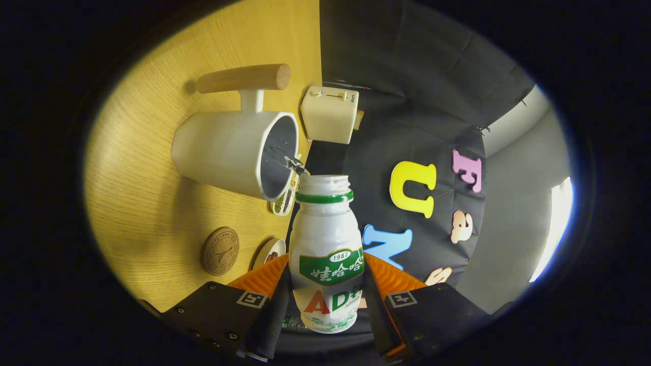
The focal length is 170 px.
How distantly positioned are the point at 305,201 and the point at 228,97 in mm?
161

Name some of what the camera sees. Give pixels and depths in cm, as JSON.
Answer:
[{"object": "white cup", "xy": [229, 149], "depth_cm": 7.5}, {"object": "round coaster", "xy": [219, 250], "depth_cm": 16.4}]

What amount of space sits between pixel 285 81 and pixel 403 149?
798 millimetres

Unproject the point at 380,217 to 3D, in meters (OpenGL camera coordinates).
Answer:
(0.233, -0.143, -0.720)

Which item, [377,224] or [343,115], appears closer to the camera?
[343,115]

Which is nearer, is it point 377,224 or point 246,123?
point 246,123

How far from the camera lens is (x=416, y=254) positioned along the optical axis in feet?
2.302

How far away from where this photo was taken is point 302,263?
96 millimetres

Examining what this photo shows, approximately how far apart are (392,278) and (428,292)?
3.2cm

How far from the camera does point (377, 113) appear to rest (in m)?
0.757

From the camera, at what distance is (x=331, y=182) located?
96 mm

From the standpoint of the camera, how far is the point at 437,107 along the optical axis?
0.717m

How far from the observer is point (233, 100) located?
0.143m

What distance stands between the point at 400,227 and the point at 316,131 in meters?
0.600

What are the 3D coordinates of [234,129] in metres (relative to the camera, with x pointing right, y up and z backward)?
(-0.052, 0.038, -0.076)

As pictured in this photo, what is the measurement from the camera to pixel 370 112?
29.83 inches

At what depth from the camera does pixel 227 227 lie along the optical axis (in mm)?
189

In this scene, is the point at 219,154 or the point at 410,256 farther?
the point at 410,256
